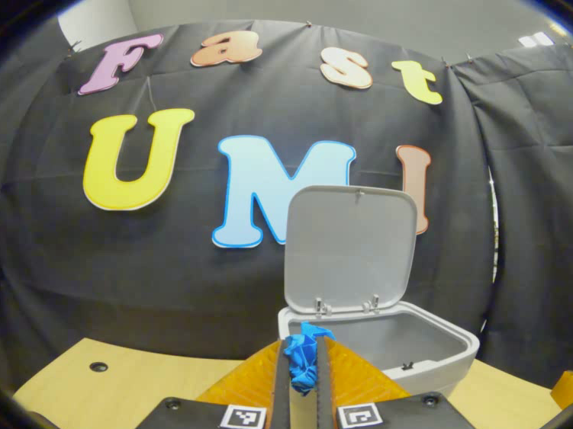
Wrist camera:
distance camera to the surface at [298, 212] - 36.8 centimeters
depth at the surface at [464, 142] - 79.8 centimeters
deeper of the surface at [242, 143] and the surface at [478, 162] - The surface at [478, 162]
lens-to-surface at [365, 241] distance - 38.6 centimeters
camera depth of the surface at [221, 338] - 59.3 centimeters
